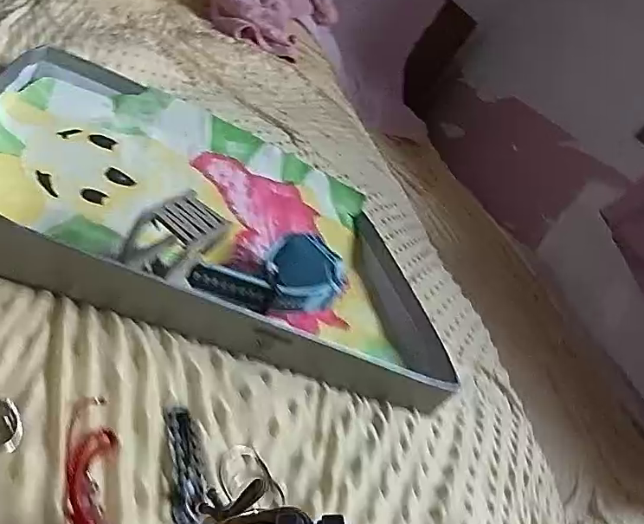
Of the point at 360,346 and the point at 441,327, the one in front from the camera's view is the point at 360,346.
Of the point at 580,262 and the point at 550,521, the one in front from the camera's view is the point at 550,521.
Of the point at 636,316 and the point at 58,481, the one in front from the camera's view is the point at 58,481.
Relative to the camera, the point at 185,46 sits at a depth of 0.77 meters.
